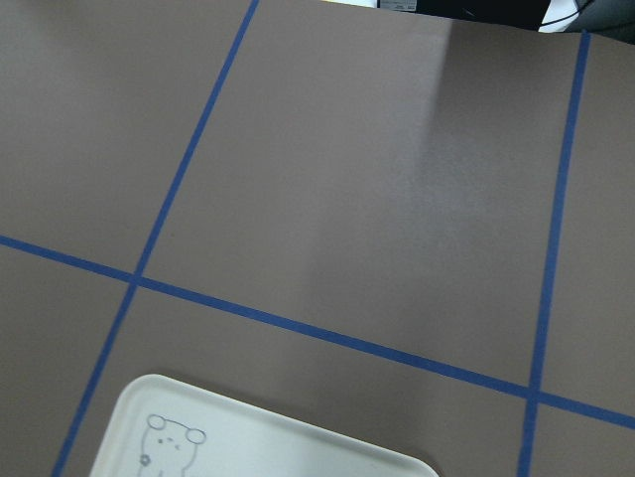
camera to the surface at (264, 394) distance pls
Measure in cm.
Somewhere near 46.1 centimeters.

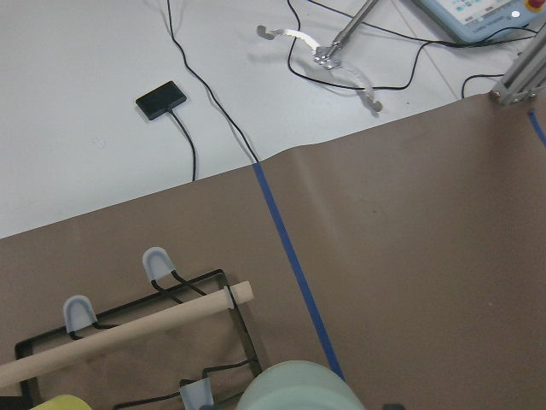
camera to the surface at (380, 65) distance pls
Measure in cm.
Somewhere near 78.0 centimeters.

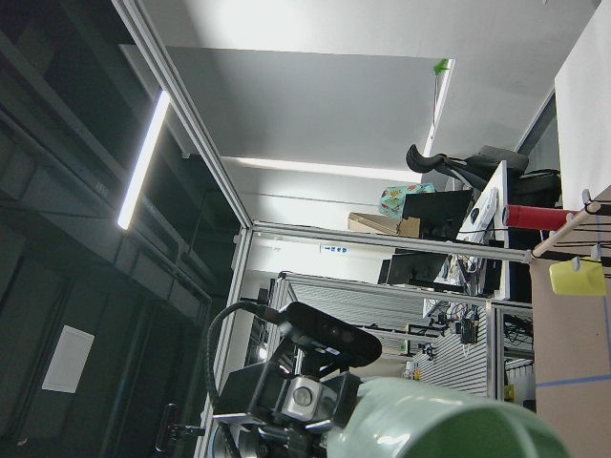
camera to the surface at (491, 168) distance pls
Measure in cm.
Somewhere near 258.6 centimeters.

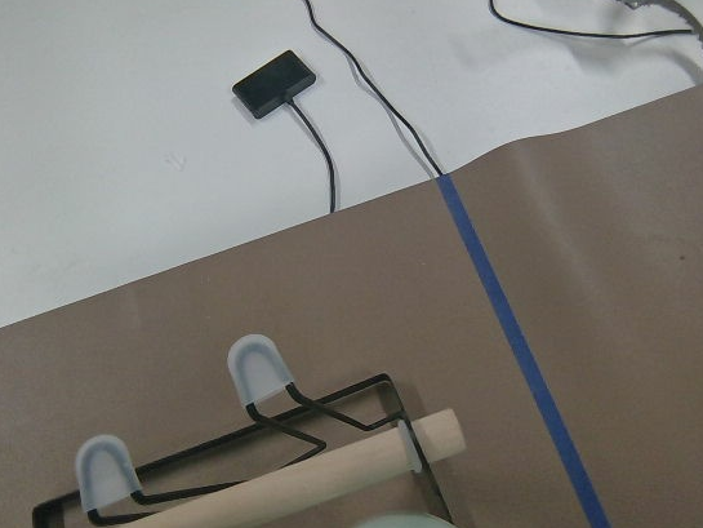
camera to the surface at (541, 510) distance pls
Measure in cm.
Somewhere near 33.0 centimeters.

